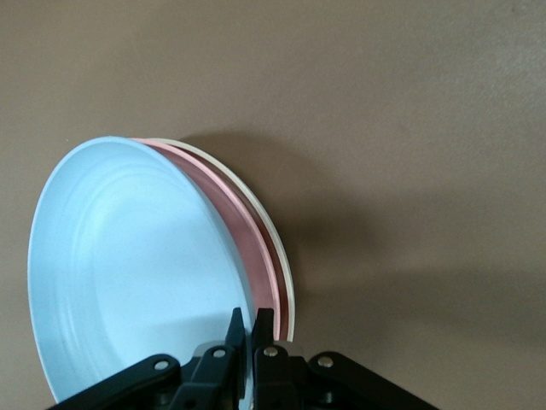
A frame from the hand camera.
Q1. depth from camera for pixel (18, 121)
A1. Approximately 32.0 cm.

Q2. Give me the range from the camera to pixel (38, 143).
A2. Approximately 30.8 cm.

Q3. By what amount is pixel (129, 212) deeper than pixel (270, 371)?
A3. Approximately 10.9 cm.

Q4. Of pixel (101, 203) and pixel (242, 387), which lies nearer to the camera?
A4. Pixel (242, 387).

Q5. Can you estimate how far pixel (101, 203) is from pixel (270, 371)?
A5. Approximately 16.8 cm.

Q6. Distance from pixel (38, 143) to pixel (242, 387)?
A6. Approximately 30.8 cm.

